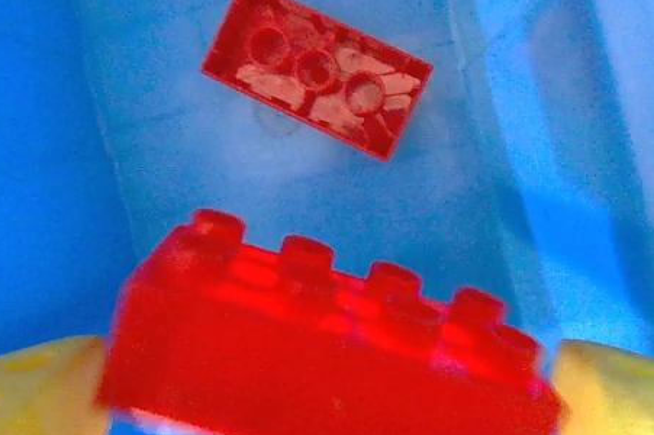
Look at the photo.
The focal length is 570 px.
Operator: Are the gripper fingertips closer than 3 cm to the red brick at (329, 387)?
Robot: yes
